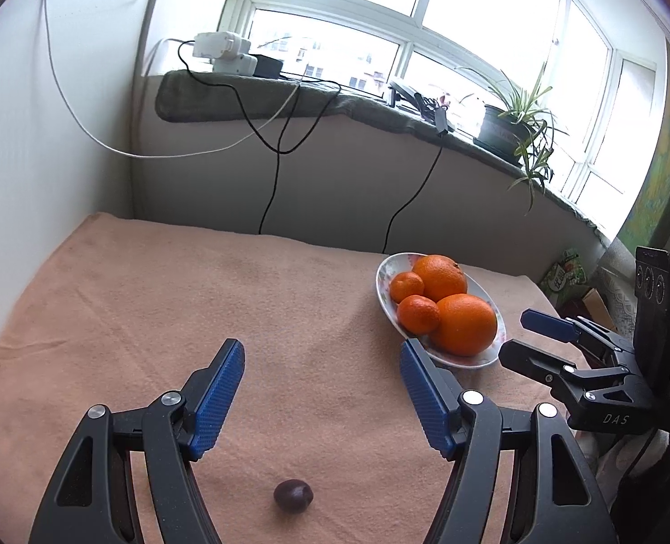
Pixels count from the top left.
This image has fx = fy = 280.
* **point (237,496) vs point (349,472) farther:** point (349,472)
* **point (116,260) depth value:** 24 centimeters
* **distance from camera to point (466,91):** 106 centimeters
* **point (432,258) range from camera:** 32 centimeters
